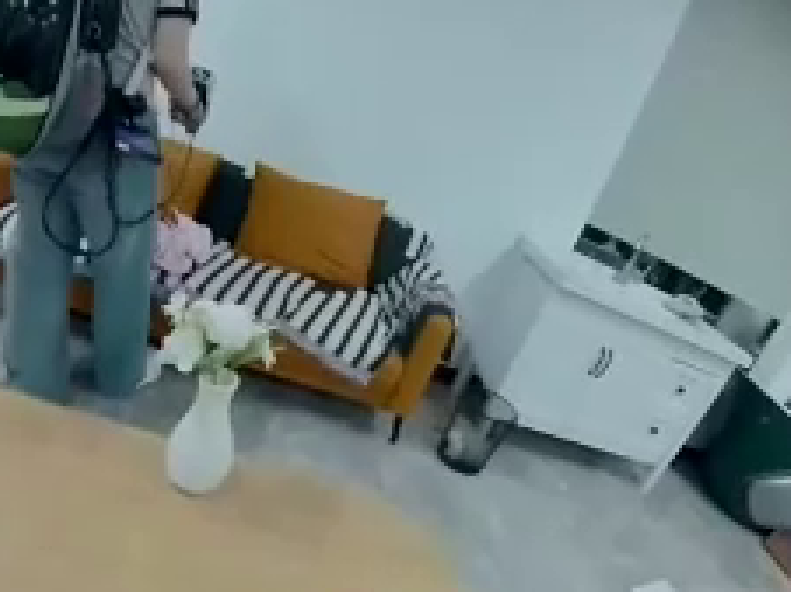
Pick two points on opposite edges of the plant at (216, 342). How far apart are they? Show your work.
Physical span ≈ 14.7 cm
Edge pixels: (168, 334), (272, 353)
Span in the image = √((272 - 168)² + (353 - 334)²) = 106 px
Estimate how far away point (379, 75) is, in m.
1.909
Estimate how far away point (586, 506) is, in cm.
207.3
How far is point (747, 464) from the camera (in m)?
2.423
